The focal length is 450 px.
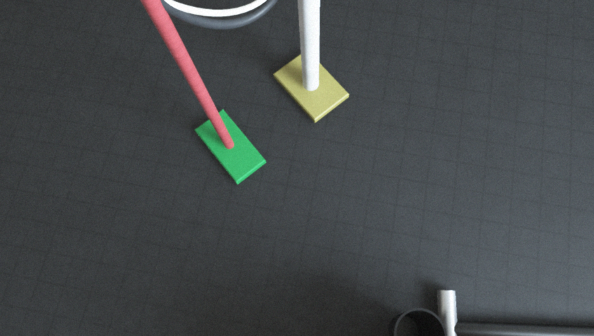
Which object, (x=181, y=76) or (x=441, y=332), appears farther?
(x=181, y=76)

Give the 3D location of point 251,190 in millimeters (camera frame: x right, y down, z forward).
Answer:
(-78, 39, 758)

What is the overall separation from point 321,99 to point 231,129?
0.166 meters

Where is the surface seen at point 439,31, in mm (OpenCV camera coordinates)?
(266, -254, 833)

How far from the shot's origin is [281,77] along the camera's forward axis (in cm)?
80.2

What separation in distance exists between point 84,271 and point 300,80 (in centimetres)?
48.7

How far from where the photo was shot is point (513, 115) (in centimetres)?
77.8

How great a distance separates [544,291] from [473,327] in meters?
0.136

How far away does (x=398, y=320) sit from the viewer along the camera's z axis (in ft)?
1.905

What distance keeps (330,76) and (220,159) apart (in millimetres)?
244

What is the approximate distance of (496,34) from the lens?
82.6 centimetres

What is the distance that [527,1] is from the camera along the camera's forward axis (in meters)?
0.844

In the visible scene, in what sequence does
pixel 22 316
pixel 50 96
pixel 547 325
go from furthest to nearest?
1. pixel 50 96
2. pixel 22 316
3. pixel 547 325

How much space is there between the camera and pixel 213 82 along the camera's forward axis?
0.821 metres

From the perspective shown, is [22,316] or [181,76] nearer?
[22,316]

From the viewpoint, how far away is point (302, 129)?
0.787 metres

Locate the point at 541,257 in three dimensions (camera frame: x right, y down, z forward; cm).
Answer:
(38.8, 14.1, 70.7)

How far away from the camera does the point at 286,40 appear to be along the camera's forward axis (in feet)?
2.758

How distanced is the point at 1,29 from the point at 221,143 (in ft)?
1.684

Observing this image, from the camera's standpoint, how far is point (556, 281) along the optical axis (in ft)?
2.282

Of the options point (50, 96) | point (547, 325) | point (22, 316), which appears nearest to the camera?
point (547, 325)

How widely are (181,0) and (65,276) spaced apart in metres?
0.549

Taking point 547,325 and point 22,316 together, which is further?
point 22,316
